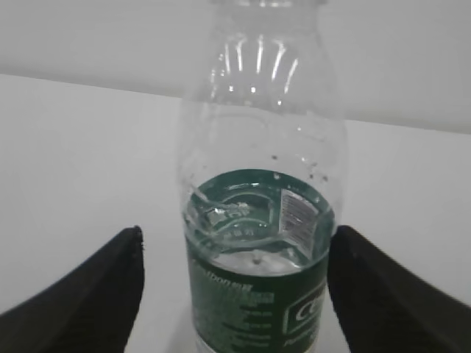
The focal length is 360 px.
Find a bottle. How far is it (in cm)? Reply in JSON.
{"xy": [262, 141], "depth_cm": 33.9}
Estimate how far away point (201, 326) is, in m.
0.145
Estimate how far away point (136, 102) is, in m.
0.407
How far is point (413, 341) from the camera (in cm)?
7.1
